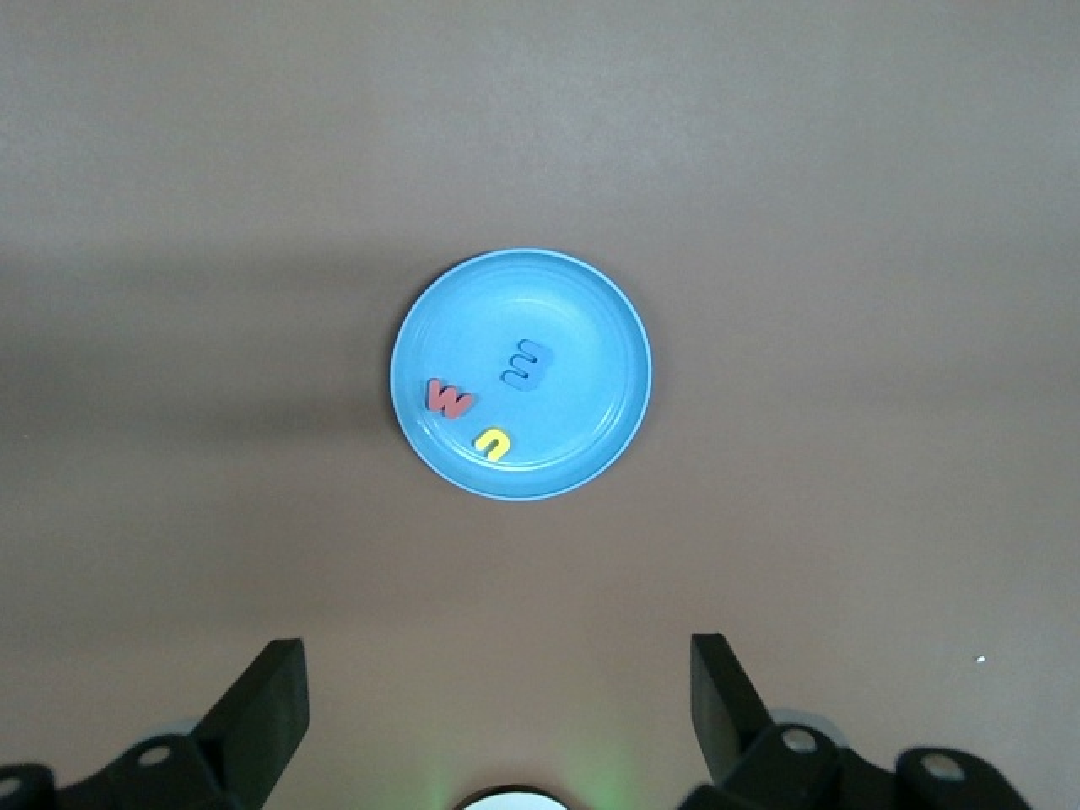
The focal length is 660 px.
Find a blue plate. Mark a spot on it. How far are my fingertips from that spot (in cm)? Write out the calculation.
Where the fingertips would meet: at (500, 645), depth ~ 16.4 cm
Blue plate: at (584, 329), depth ~ 50.2 cm
Ahead = object depth - fingertip depth = 50.2 - 16.4 = 33.8 cm
Right of the fingertips ~ 4.2 cm
Down from the fingertips ~ -11.9 cm
Straight-line distance = sqrt(ahead**2 + right**2 + down**2) = sqrt(33.8**2 + 4.2**2 + (-11.9)**2) = 36.1 cm
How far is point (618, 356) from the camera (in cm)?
50.8
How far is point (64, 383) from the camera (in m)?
0.477
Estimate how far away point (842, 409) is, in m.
0.556
